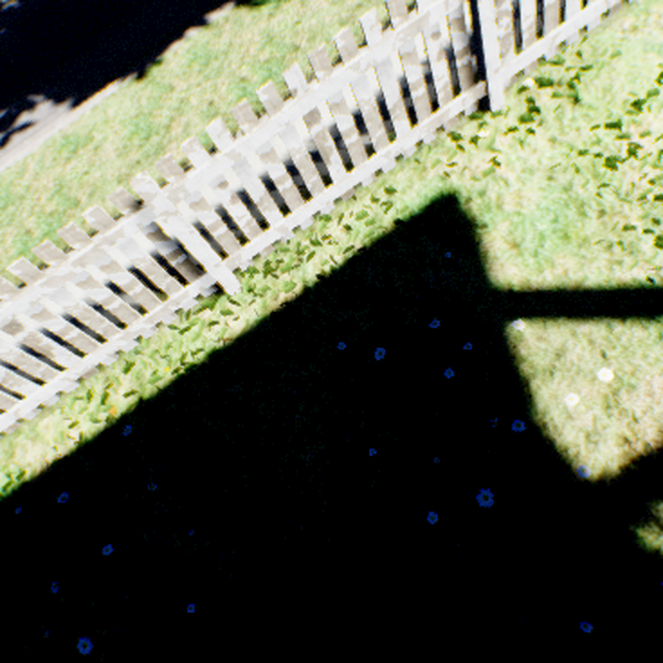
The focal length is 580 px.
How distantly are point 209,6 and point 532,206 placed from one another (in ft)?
16.5

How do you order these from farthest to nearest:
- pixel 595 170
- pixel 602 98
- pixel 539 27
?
pixel 539 27, pixel 602 98, pixel 595 170

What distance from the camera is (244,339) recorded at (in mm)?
4354

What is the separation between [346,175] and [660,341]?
2380 millimetres

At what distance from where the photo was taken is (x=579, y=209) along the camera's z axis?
394 cm

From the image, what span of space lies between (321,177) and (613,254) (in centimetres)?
227

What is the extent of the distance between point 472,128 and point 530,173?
68 centimetres

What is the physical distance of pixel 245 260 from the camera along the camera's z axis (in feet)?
14.6

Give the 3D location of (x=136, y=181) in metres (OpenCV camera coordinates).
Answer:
(-1.23, -0.94, 3.55)

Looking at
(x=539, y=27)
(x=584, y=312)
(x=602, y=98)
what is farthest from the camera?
(x=539, y=27)

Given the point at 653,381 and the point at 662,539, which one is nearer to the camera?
the point at 662,539

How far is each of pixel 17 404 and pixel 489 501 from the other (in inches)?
139

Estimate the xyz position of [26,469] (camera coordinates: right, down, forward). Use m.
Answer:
(-2.41, 1.08, 4.46)

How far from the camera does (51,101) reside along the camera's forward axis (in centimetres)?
708

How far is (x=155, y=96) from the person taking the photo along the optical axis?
241 inches

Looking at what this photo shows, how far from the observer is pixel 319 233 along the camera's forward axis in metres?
4.60

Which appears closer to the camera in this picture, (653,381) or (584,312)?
(653,381)

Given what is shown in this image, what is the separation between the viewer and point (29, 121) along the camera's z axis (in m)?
7.03

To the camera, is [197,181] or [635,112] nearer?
[197,181]

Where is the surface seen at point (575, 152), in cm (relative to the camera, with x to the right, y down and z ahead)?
(173, -128, 416)

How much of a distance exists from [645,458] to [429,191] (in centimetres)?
236

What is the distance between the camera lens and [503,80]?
14.5 ft

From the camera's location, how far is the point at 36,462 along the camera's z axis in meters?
4.46
